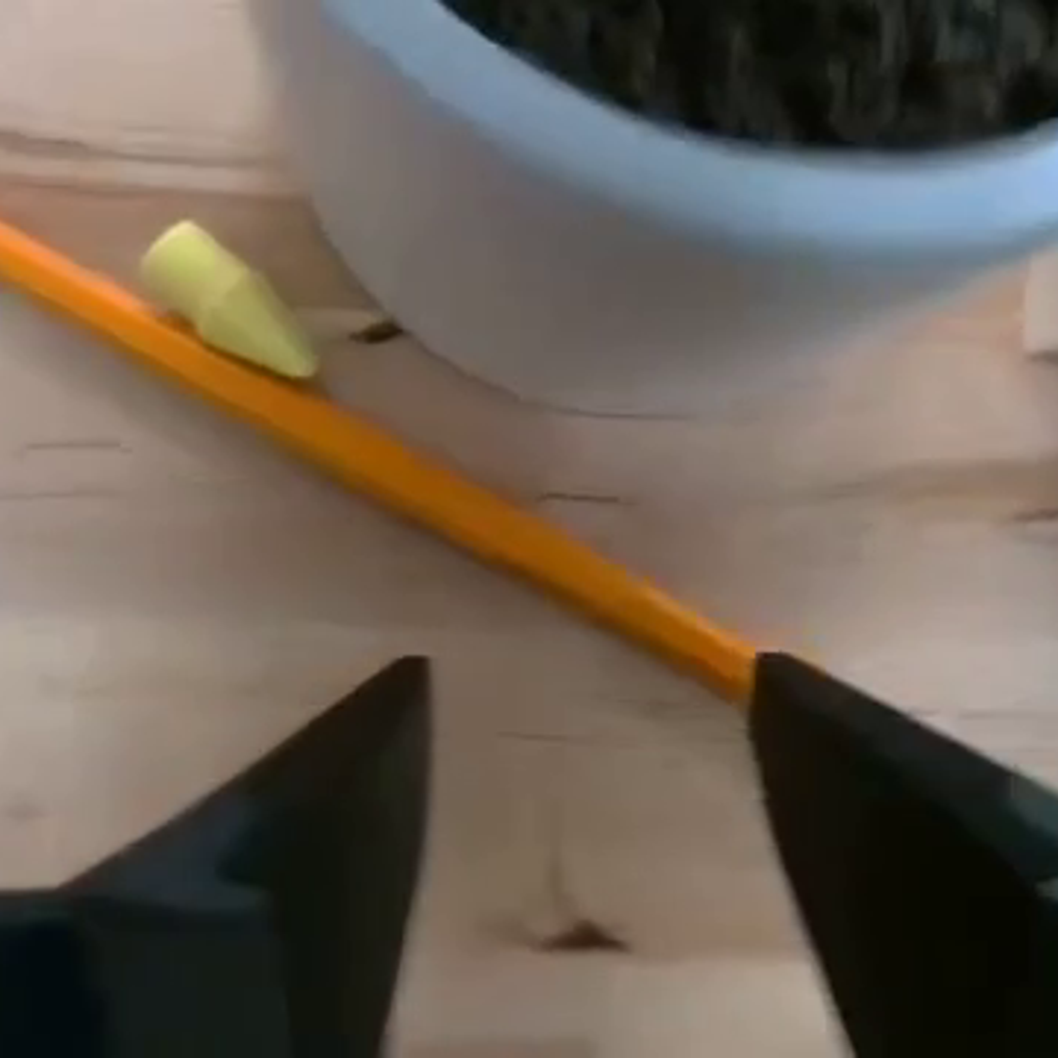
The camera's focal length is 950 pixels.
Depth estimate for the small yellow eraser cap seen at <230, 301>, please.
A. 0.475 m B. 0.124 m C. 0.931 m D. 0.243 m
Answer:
B
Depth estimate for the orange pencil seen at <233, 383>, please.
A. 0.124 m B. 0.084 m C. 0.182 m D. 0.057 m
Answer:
A
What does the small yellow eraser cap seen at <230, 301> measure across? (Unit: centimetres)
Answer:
1.1 cm
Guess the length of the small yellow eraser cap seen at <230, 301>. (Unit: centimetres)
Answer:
2.7 cm
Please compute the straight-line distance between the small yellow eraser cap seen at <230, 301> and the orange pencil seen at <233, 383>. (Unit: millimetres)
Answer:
11 mm
